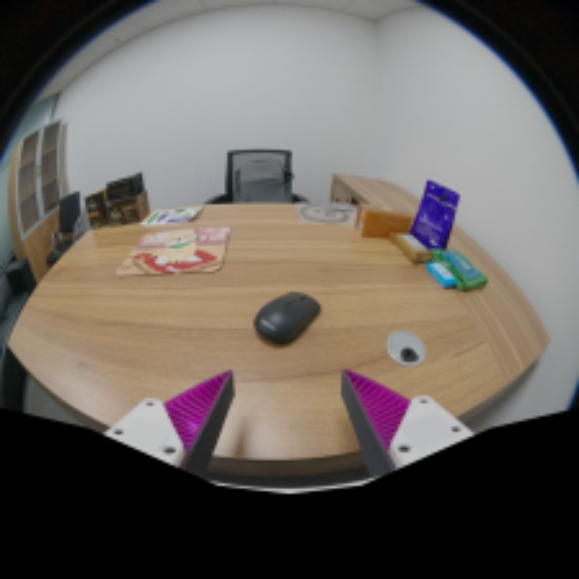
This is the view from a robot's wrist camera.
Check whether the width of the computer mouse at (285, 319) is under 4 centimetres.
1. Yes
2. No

2

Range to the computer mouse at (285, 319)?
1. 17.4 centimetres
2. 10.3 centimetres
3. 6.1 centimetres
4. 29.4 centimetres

4

